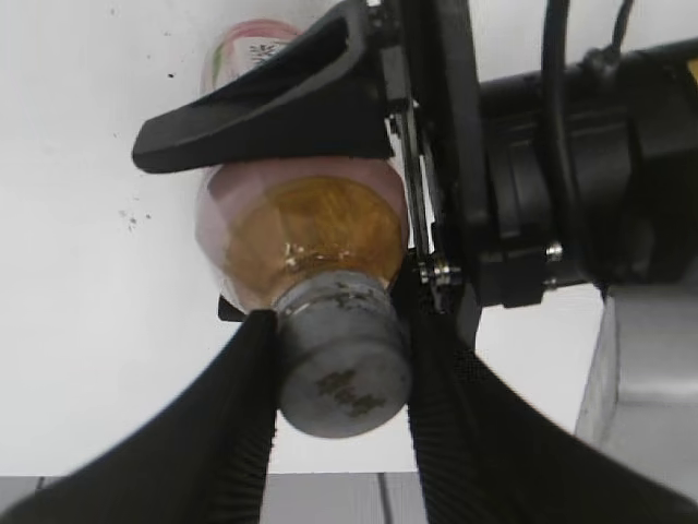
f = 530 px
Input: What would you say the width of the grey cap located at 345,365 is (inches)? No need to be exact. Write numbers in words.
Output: one inch
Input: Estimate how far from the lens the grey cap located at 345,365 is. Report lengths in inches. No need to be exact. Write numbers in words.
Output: four inches
